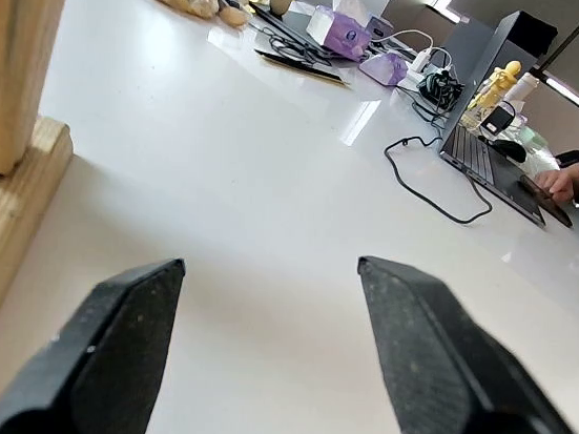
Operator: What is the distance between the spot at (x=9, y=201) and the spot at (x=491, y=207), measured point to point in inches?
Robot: Around 24.8 inches.
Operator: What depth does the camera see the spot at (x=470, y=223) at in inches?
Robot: Around 18.4 inches.
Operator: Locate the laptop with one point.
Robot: (x=494, y=149)
